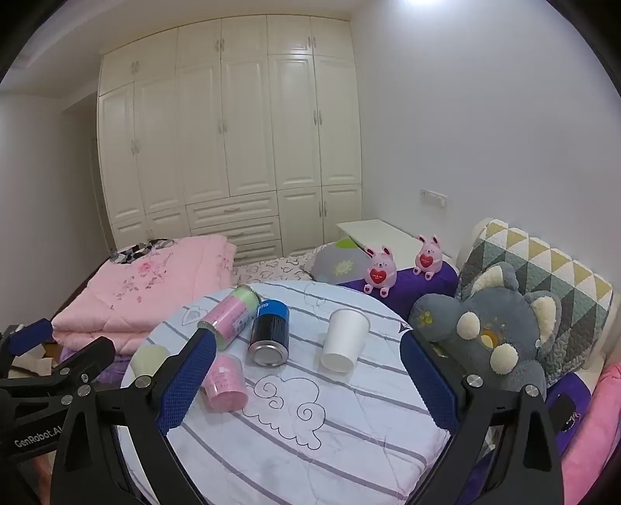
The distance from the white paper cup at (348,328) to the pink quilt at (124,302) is 0.964 m.
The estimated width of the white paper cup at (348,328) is 0.061 m.
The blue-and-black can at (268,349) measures 0.059 m across.
